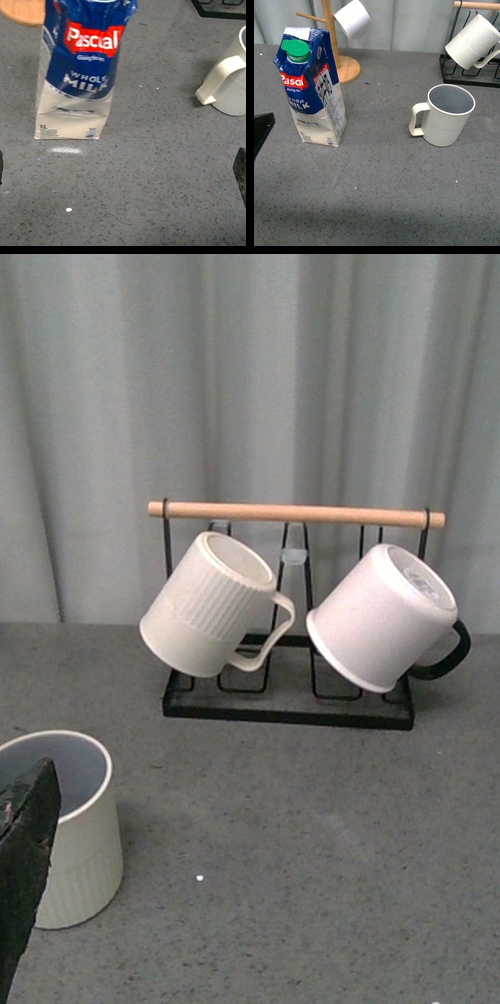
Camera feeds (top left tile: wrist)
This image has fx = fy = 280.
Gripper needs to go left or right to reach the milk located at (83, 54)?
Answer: left
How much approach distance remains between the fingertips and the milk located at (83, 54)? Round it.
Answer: approximately 10 cm
